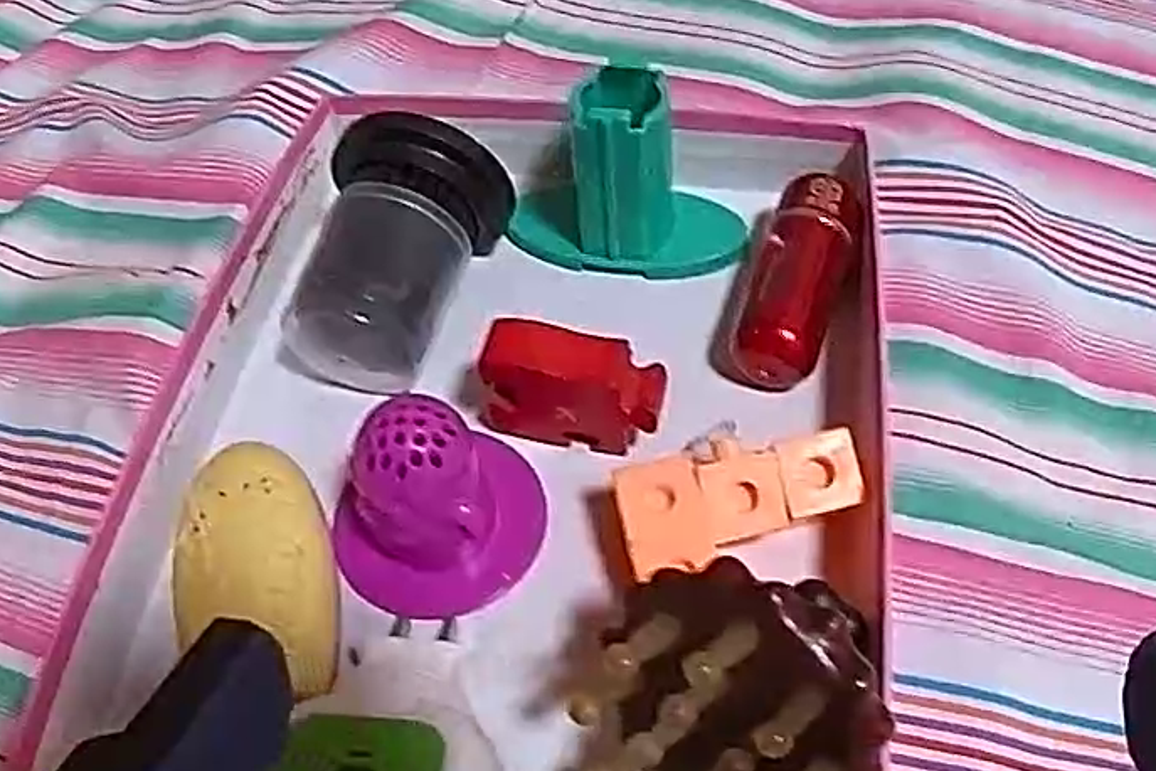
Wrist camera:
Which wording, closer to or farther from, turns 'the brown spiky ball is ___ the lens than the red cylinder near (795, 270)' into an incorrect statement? farther from
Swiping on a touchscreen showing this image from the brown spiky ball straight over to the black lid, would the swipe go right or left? left
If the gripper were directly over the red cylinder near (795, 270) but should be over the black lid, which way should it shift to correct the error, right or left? left
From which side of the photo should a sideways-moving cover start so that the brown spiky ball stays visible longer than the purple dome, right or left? left
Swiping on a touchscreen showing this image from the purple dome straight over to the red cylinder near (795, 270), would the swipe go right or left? right
